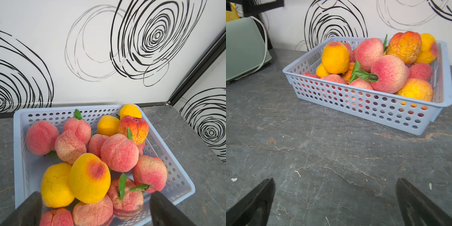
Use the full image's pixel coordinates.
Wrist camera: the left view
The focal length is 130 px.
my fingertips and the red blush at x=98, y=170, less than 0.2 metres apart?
Yep.

